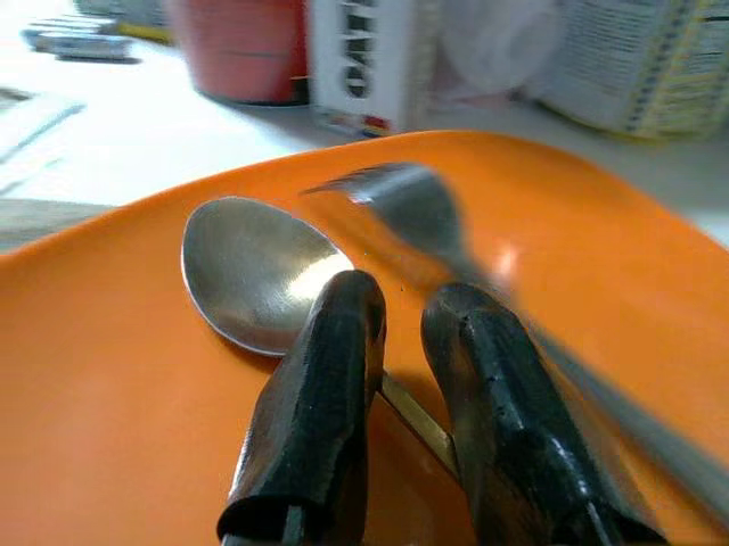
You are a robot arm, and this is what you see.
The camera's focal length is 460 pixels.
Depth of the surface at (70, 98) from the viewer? Somewhere near 227 millimeters.
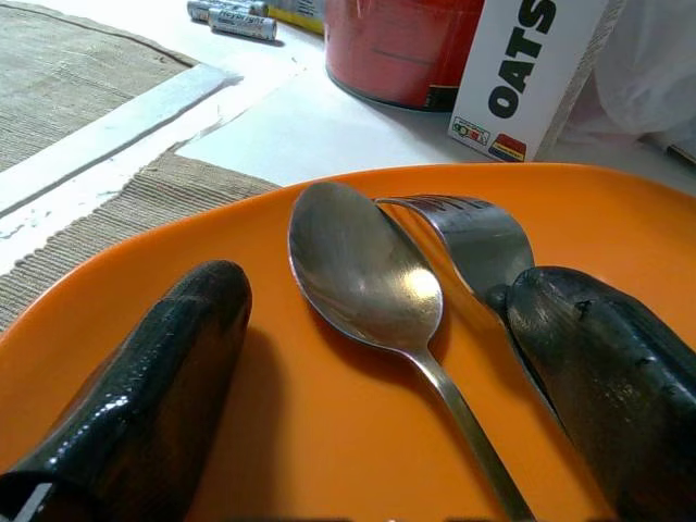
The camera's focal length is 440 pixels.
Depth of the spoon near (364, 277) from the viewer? Somewhere near 113 millimeters.
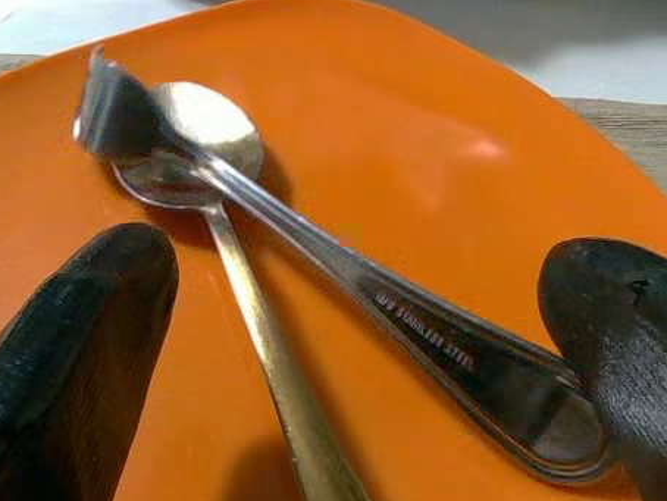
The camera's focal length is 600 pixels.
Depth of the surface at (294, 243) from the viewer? Somewhere near 136 millimeters.
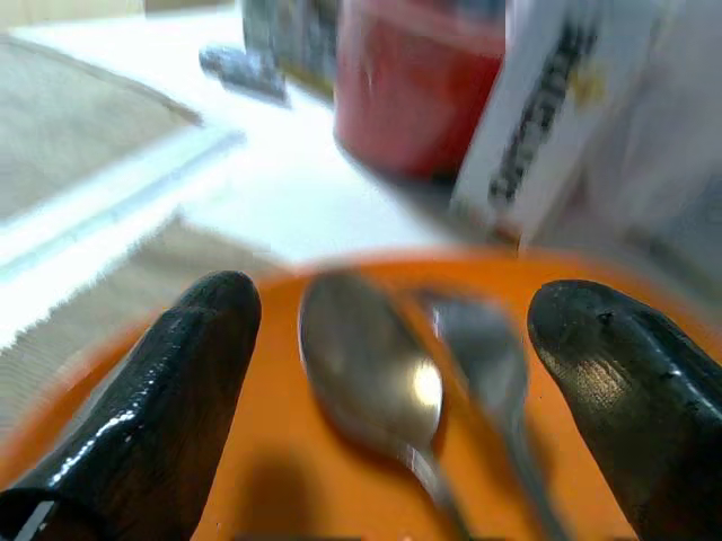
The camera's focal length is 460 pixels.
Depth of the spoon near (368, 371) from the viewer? Somewhere near 126 millimeters.
